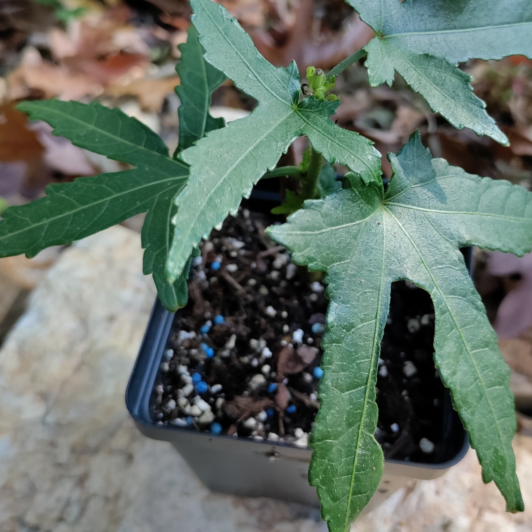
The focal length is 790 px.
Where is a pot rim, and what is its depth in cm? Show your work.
Position in the image: (168, 431)
Endpoints: (131, 374), (446, 468)
Apparent size = √((446 − 131)² + (468 − 374)²) = 329 px
Real size ≈ 9.0 cm
Depth = focal length × real size / apparent size = 790 × 9.0 / 329 = 21.6 cm
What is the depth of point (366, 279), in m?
0.168
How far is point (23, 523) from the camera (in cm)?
25.6
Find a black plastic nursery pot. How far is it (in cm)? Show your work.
Position in the image: (266, 455)
Endpoints: (129, 383), (436, 478)
Apparent size = √((436 − 129)² + (478 − 383)²) = 321 px
Real size ≈ 8.9 cm
Depth = focal length × real size / apparent size = 790 × 8.9 / 321 = 21.9 cm
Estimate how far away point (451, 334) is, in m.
0.169
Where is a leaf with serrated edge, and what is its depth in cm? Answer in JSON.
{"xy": [359, 312], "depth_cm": 16.5}
